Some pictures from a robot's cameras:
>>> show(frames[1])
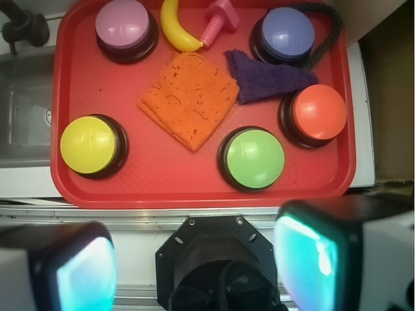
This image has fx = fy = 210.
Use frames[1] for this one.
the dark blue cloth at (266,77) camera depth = 27 centimetres
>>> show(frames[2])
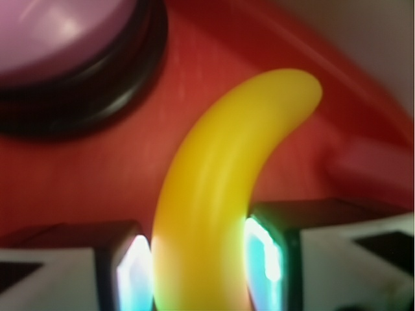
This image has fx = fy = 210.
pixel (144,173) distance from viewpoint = 8 centimetres
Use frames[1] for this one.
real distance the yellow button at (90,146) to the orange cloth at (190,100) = 13 centimetres
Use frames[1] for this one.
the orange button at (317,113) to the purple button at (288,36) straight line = 10 centimetres
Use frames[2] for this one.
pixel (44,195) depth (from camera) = 7 centimetres
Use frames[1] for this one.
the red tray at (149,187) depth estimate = 29 centimetres
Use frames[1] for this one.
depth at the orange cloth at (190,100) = 27 centimetres
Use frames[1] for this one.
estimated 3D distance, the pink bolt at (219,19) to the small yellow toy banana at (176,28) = 6 centimetres
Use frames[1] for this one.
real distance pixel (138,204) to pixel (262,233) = 17 centimetres
